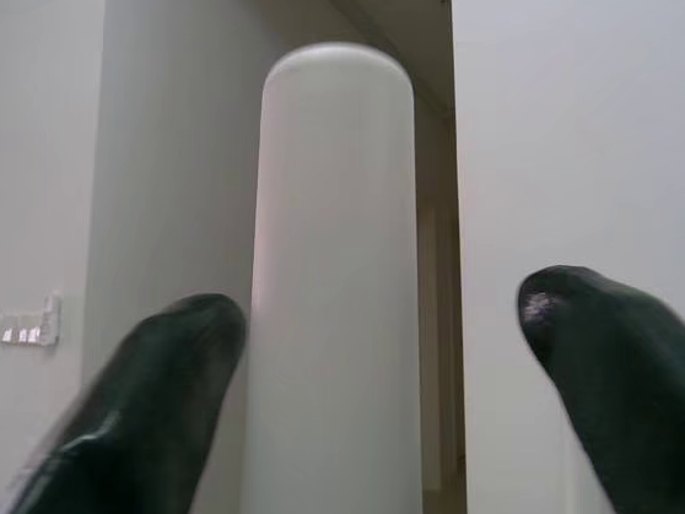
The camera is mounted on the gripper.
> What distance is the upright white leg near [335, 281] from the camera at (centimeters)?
9.0
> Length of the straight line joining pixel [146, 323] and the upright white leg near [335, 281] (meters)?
0.033
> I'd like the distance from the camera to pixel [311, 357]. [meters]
0.091
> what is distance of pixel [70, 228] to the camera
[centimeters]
80.9
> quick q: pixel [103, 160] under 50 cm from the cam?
No.
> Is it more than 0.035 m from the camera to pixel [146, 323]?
Yes.
